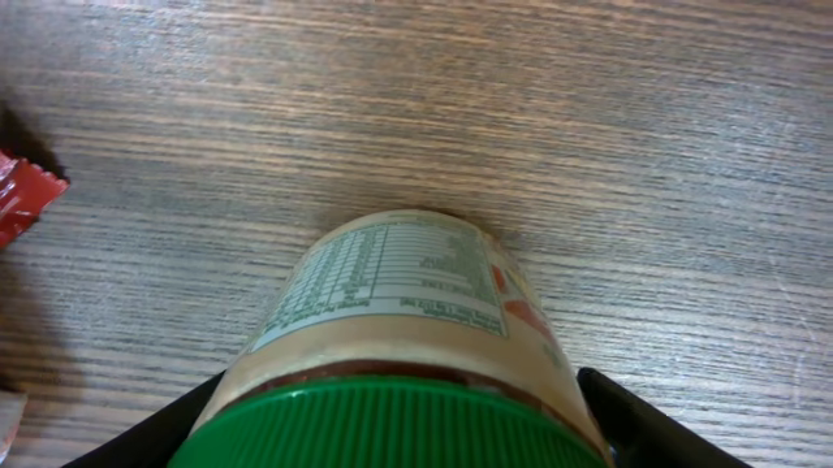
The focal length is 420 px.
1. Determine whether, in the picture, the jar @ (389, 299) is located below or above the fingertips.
above
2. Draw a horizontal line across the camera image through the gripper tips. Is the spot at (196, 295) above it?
yes
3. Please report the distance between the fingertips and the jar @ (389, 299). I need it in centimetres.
3.6
